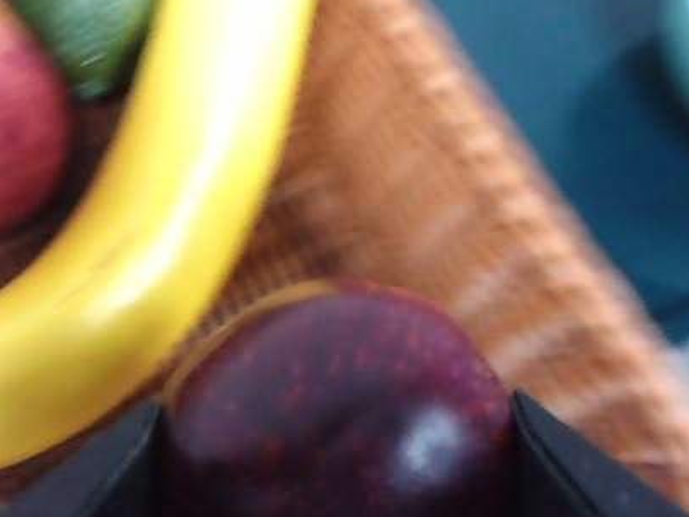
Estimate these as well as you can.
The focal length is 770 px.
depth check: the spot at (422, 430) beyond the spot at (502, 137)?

no

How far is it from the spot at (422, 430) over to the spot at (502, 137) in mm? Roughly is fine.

123 mm

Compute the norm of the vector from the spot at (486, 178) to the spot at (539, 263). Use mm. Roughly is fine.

26 mm

